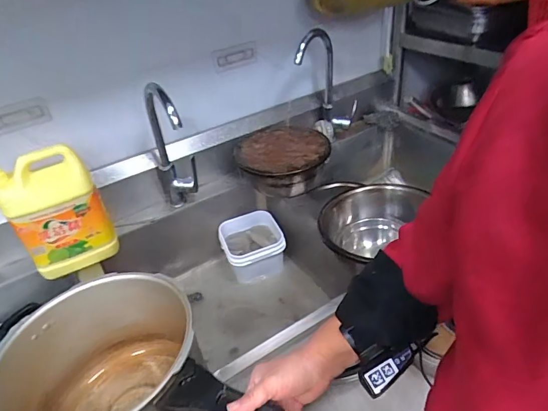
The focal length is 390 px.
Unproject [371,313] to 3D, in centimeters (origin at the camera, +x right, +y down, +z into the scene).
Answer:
(11.1, 12.2, 44.3)

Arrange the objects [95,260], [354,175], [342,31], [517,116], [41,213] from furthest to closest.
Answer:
1. [354,175]
2. [342,31]
3. [95,260]
4. [41,213]
5. [517,116]

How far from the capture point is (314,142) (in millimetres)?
1130

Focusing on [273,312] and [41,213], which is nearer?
[41,213]

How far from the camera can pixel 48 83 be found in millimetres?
890

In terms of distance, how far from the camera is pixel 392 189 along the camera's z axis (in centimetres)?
88.5

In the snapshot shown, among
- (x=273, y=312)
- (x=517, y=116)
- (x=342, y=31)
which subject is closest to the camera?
(x=517, y=116)

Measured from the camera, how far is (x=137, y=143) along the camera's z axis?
1.127m

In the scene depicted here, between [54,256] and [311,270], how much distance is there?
2.311ft

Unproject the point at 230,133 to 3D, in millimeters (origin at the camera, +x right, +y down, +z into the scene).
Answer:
(-136, -222, 1207)

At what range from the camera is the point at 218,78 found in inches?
45.84

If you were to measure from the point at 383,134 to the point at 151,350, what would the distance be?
3.584 ft

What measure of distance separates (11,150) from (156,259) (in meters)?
0.465

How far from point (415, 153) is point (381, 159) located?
12.6cm

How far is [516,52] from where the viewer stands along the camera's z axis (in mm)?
237

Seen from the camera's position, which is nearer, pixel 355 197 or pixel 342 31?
pixel 355 197

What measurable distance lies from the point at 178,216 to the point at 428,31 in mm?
948

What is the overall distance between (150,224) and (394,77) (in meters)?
1.077

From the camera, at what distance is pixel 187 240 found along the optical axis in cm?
119.9

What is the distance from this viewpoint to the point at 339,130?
1.365m

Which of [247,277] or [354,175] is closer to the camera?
[247,277]

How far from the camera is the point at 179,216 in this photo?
1147mm

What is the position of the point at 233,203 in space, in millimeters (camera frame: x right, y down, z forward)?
(-128, -7, 1233)
